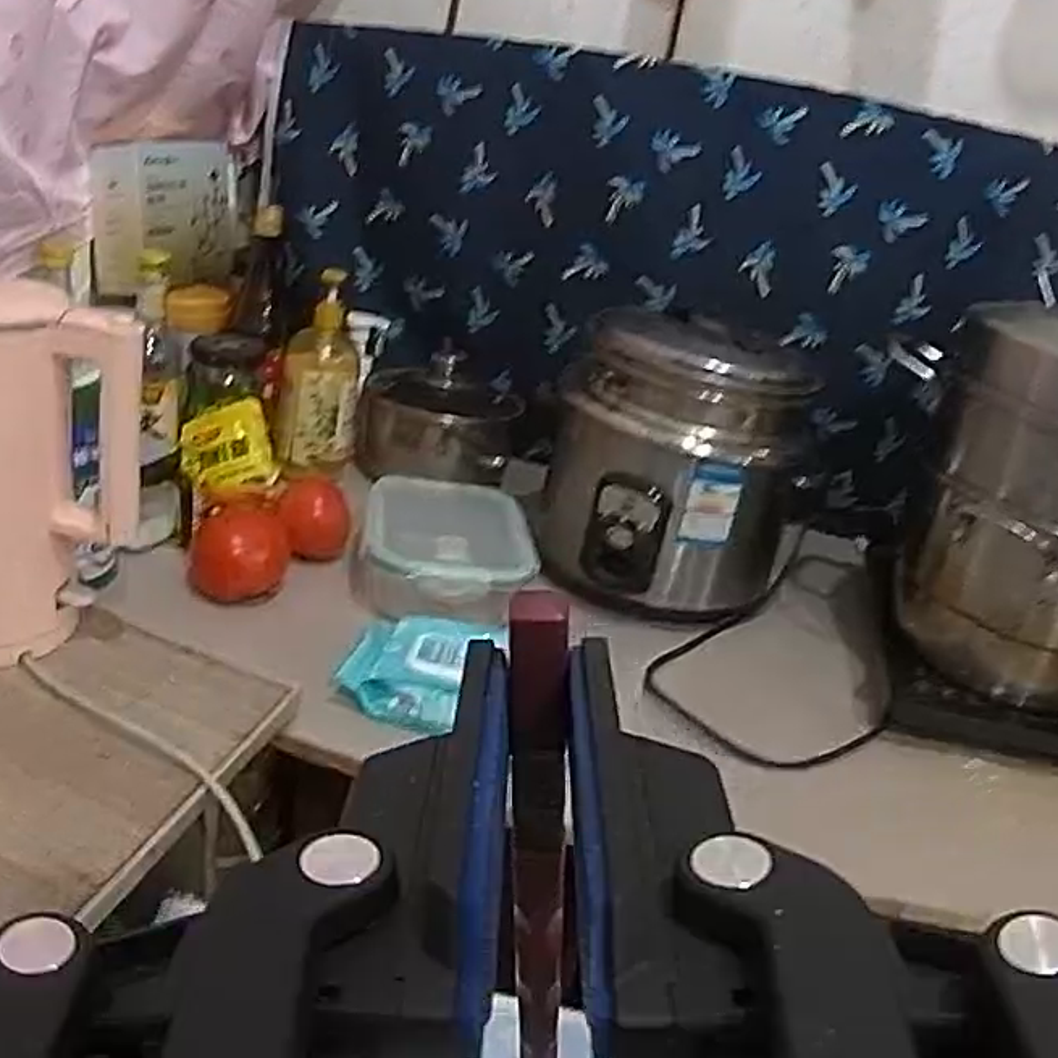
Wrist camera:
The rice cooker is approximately 22.8 centimeters in width.
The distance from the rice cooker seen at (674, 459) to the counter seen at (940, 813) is 38.2 centimeters.
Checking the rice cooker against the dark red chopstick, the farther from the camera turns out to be the rice cooker.
